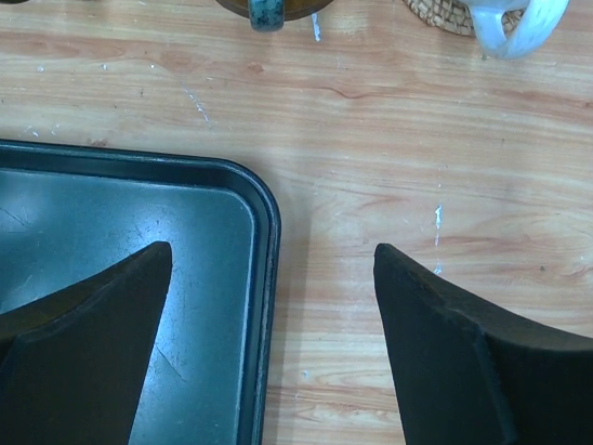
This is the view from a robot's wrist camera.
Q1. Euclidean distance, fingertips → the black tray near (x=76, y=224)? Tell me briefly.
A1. Close to 16 centimetres.

